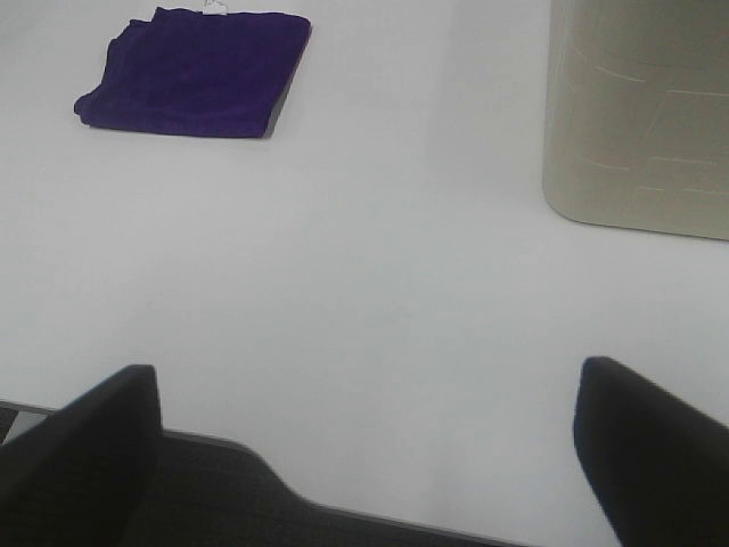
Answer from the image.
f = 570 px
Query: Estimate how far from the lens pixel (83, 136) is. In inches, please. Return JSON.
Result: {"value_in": 20}
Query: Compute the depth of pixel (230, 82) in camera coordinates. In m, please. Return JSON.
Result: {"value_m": 0.52}
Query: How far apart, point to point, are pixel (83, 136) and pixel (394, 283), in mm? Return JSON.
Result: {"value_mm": 309}
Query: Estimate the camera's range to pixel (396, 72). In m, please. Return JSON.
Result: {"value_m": 0.52}
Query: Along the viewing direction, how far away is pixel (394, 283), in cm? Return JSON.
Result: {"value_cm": 40}
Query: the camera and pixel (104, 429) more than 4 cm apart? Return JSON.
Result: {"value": true}
